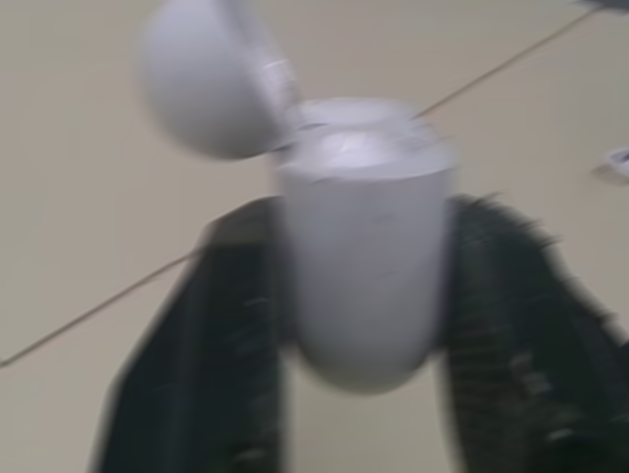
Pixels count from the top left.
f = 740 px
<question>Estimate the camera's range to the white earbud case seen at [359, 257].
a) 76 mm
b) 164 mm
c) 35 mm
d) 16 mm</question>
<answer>a</answer>
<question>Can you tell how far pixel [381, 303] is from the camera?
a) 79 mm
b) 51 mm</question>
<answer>a</answer>
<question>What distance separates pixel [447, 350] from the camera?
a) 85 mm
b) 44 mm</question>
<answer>a</answer>
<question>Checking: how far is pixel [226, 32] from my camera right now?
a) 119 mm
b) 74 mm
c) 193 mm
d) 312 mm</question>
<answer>b</answer>
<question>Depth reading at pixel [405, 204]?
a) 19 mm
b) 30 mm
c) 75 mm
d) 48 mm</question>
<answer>c</answer>
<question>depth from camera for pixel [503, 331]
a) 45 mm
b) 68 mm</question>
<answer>b</answer>
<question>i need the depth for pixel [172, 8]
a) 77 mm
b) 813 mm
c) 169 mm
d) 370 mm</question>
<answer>a</answer>
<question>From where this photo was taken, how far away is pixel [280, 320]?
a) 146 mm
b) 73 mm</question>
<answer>b</answer>
